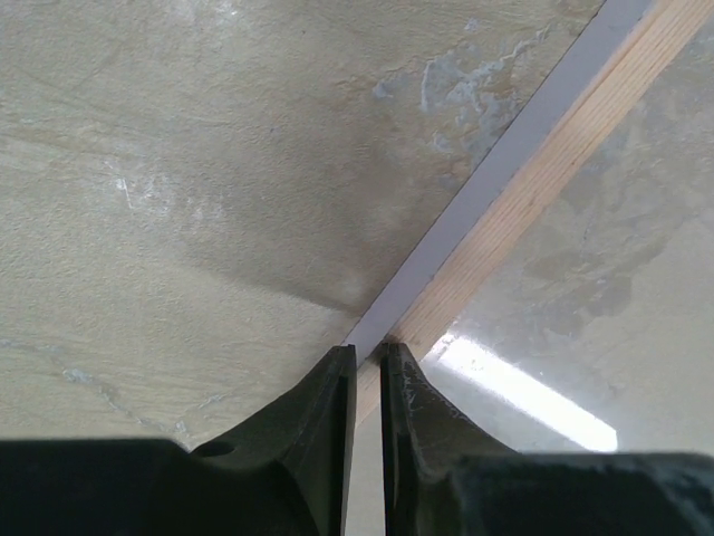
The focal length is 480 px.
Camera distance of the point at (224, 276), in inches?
Roughly 6.1 inches.
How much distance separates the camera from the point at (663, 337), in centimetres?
Roughly 18.6 centimetres.
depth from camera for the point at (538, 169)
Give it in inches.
Roughly 5.7 inches.
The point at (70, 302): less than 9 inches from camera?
Yes.
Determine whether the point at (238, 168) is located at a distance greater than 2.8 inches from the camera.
Yes.
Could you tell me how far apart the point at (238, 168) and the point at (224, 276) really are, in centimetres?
Roughly 3.6 centimetres.
